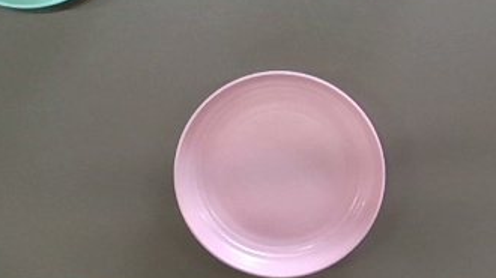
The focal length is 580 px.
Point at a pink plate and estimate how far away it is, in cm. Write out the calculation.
Position in the image: (280, 163)
Edges: (175, 175), (384, 175)
Apparent size = 384 - 175 = 209 px
Physical size ≈ 19.6 cm
Distance from the camera = focal length × physical size / apparent size = 580 × 19.6 / 209 = 54.4 cm
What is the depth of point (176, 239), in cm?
57.4
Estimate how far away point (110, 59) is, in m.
0.557
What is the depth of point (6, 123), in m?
0.562
